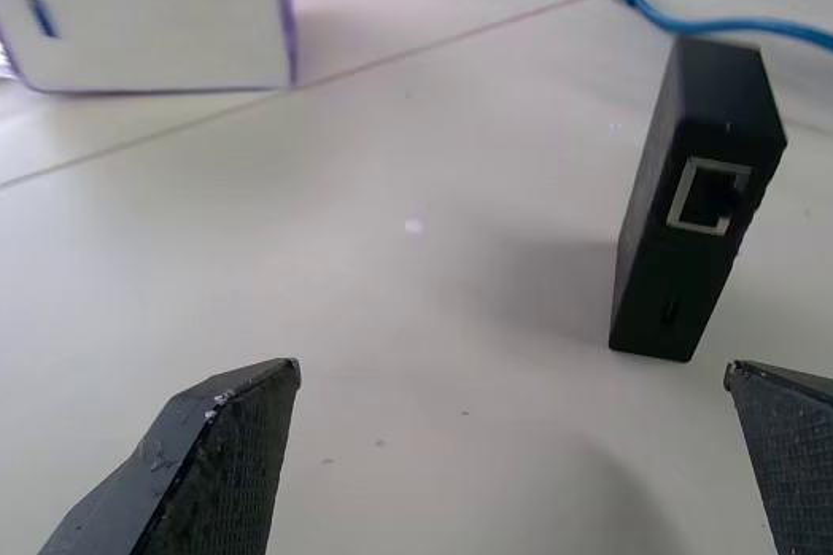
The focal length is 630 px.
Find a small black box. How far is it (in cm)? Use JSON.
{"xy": [716, 137], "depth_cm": 11.8}
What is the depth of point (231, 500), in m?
0.07
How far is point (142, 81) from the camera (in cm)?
23.2
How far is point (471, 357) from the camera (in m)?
0.15
